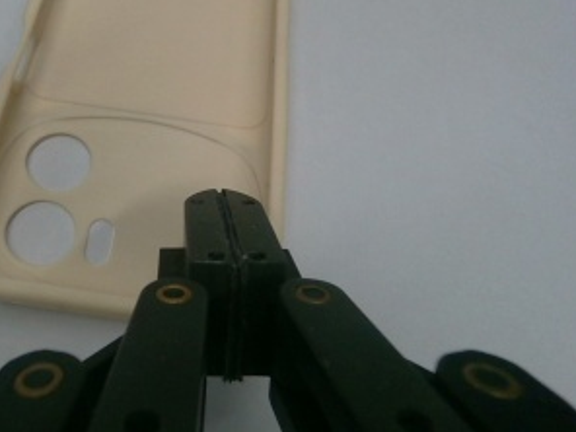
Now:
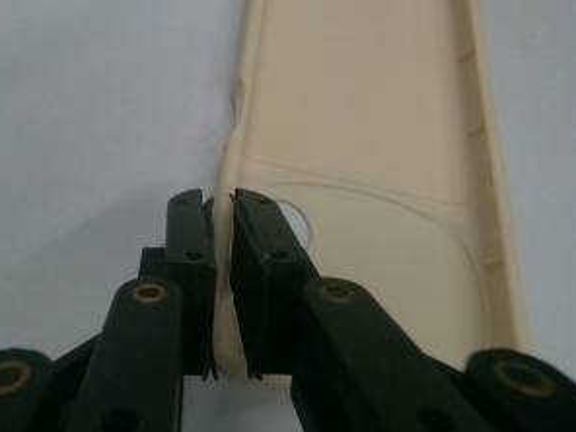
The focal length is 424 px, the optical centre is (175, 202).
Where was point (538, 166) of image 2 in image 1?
[373, 163]
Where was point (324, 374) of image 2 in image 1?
on the gripper
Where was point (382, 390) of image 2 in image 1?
on the gripper
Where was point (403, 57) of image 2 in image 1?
[231, 56]
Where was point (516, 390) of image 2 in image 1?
on the gripper
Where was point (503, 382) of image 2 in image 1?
on the gripper
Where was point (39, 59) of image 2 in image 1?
out of view
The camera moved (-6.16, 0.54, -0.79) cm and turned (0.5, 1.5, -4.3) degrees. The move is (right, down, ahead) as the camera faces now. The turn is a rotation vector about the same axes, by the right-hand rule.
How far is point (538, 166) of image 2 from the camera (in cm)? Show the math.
Match in image 1: (373, 163)
Lens distortion: small
Corrected for the turn = (373, 163) rotated by (-0.5, -1.5, 4.3) degrees = (362, 182)
Shift in x = 362 - 538 = -176 px
Pixels from centre = 362 - 175 = 187 px
Depth = (focal length · move right - pixels from centre · move ahead) / shift = (424 · (-6.16) - 187 · (-0.79)) / (-176) = (-2611.84 - (-147.73)) / (-176) = -2464.11 / (-176) = 14.0 cm
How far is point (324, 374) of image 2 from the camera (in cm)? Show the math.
Match in image 1: it moves with the camera, so can't triangulate
Depth by eye ≈ 6.0 cm
